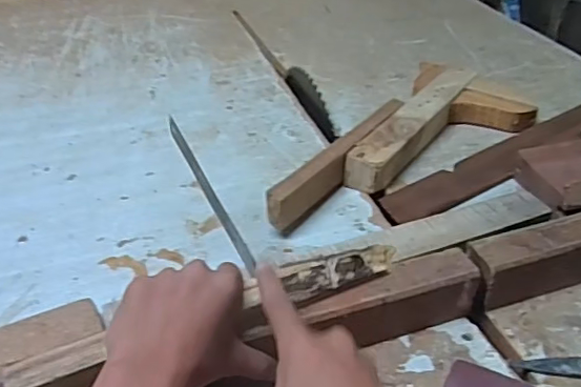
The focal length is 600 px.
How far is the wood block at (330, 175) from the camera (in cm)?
62.3
